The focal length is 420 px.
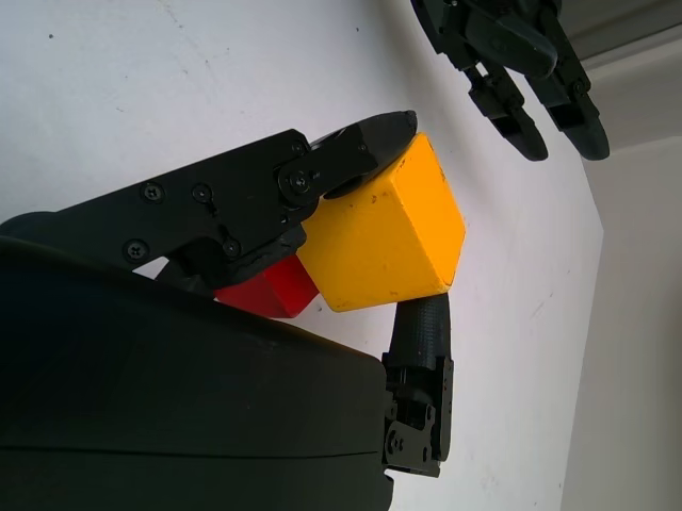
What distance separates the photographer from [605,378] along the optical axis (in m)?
0.693

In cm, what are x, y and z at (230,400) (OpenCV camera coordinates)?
(-1.8, 2.2, 6.5)

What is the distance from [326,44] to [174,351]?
0.267 metres

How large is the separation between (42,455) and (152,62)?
0.192 metres

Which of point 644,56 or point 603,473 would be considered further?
point 644,56

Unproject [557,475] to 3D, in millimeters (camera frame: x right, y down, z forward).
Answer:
(287, 302, 572)

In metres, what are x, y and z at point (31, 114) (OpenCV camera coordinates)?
(-0.121, -0.054, 0.158)

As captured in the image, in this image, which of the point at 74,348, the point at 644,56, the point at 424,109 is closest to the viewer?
the point at 74,348

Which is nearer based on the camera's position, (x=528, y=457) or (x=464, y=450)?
(x=464, y=450)

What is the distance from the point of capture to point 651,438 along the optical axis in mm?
631

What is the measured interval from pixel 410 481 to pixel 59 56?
0.336 m

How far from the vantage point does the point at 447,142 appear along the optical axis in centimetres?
39.5

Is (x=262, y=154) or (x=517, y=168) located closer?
(x=262, y=154)

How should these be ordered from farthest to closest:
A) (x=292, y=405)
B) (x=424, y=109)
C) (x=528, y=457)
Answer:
(x=528, y=457) → (x=424, y=109) → (x=292, y=405)

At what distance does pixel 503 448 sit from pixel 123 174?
44.4cm

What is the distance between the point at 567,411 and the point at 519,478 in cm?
20.1

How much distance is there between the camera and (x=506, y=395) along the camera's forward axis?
0.461 metres

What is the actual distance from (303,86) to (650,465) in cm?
71.8

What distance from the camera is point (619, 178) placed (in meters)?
0.913

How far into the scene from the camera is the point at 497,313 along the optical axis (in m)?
0.456

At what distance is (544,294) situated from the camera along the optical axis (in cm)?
57.1

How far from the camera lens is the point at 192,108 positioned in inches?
8.09

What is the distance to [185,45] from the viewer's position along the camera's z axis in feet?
0.667
